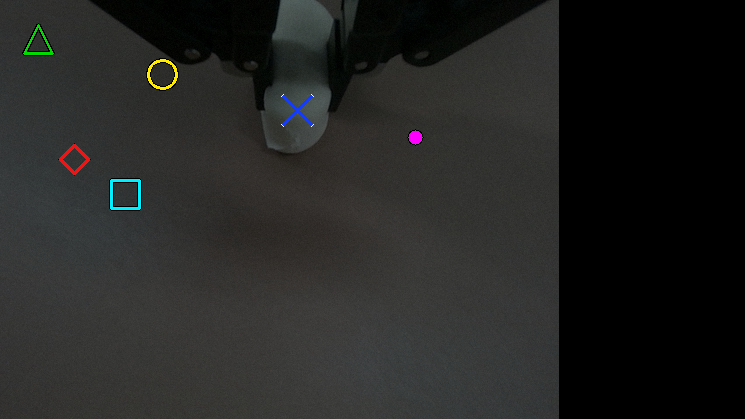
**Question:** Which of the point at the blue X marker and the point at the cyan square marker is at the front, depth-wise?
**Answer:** The point at the blue X marker is closer.

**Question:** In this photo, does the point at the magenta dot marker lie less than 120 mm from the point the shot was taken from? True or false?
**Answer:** false

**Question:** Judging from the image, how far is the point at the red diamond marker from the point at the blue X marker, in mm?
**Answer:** My estimate is 108 mm.

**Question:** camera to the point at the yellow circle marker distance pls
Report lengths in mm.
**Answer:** Approximately 170 mm.

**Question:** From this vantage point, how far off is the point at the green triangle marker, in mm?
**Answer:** The depth is 179 mm.

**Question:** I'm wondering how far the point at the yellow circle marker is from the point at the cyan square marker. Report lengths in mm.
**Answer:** About 64 mm.

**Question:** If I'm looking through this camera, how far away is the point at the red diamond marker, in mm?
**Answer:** 159 mm.

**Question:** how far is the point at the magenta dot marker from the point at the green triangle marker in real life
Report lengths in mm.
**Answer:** Best guess: 201 mm.

